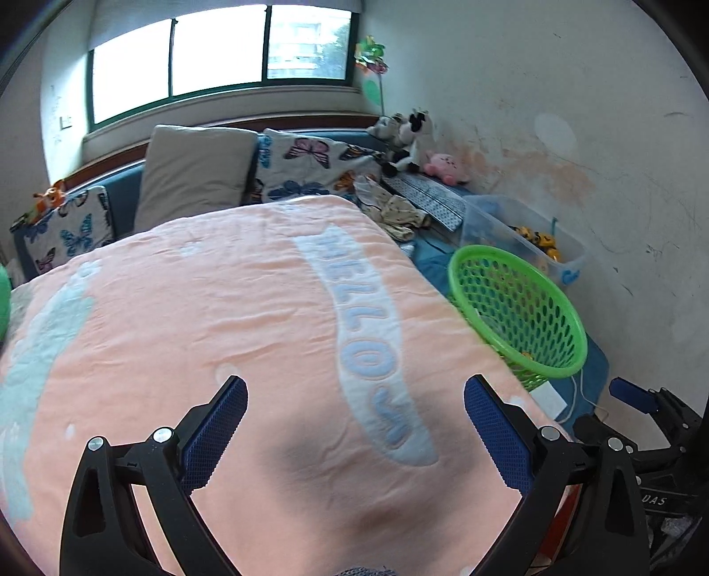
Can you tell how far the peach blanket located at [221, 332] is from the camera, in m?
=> I'd estimate 0.279 meters.
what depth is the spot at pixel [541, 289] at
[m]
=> It's about 0.426 meters away.
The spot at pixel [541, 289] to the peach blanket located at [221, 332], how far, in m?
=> I get 0.526 meters.
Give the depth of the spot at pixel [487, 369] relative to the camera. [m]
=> I'd say 0.267 meters.
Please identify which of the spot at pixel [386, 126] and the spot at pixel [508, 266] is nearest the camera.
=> The spot at pixel [508, 266] sits closer.
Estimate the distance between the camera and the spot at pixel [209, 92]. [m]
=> Approximately 1.272 meters.
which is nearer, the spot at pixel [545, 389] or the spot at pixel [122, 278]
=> Pretty sure it's the spot at pixel [122, 278].
